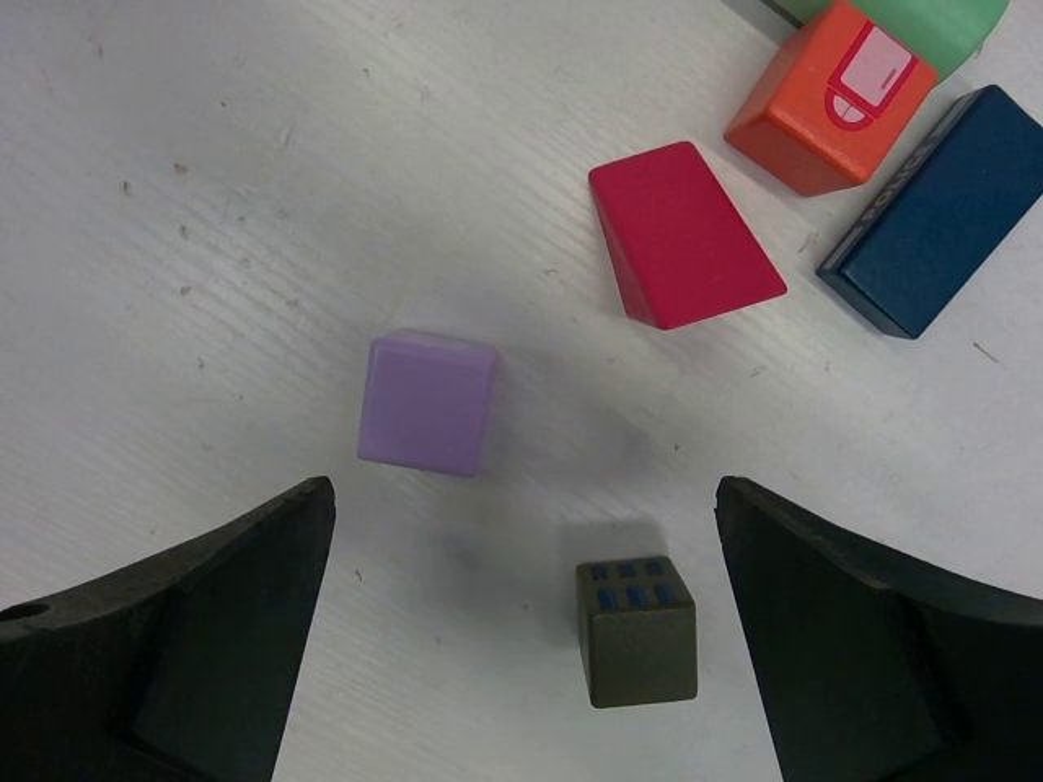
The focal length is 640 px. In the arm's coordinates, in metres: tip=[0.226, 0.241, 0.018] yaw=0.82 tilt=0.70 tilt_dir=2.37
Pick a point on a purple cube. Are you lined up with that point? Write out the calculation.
Purple cube: at (427, 403)
Where the gripper would land, going straight down: (527, 443)
Gap right in the picture ≈ -0.023 m
Gap up in the picture ≈ 0.017 m
Picture right, in the arm's axes = (cos(yaw), sin(yaw)) = (cos(0.82), sin(0.82)) = (0.682, 0.731)
Picture up, in the arm's axes = (-sin(yaw), cos(yaw)) = (-0.731, 0.682)
Move = gap right · picture right + gap up · picture up = -0.023 · (0.682, 0.731) + 0.017 · (-0.731, 0.682) = (-0.028, -0.005) m
Target = tip + move = (0.226, 0.241) + (-0.028, -0.005) = (0.198, 0.236) m
Length of the move = √((-0.028)² + (-0.005)²) = 0.028 m
Lined up (within 0.02 m)? 0.028 ≥ 0.02, so no
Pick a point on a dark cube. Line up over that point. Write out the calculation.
Dark cube: at (636, 632)
Where the gripper would land, going straight down: (527, 443)
Gap right in the picture ≈ 0.028 m
Gap up in the picture ≈ -0.043 m
Picture right, in the arm's axes = (cos(yaw), sin(yaw)) = (cos(0.82), sin(0.82)) = (0.682, 0.731)
Picture up, in the arm's axes = (-sin(yaw), cos(yaw)) = (-0.731, 0.682)
Move = gap right · picture right + gap up · picture up = 0.028 · (0.682, 0.731) + (-0.043) · (-0.731, 0.682) = (0.051, -0.009) m
Target = tip + move = (0.226, 0.241) + (0.051, -0.009) = (0.277, 0.232) m
Length of the move = √(0.051² + (-0.009)²) = 0.052 m
Lined up to begin with (within 0.02 m)? 0.052 ≥ 0.02, so no
